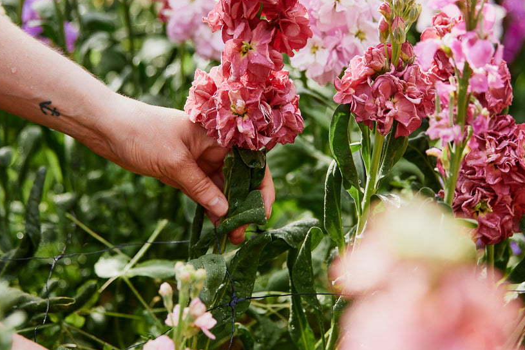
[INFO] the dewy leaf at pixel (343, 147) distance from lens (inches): 50.4
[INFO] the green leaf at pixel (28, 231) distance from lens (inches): 58.6
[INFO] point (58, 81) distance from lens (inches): 52.6
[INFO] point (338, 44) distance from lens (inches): 55.8
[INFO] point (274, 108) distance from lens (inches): 50.3
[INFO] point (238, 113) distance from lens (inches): 49.7
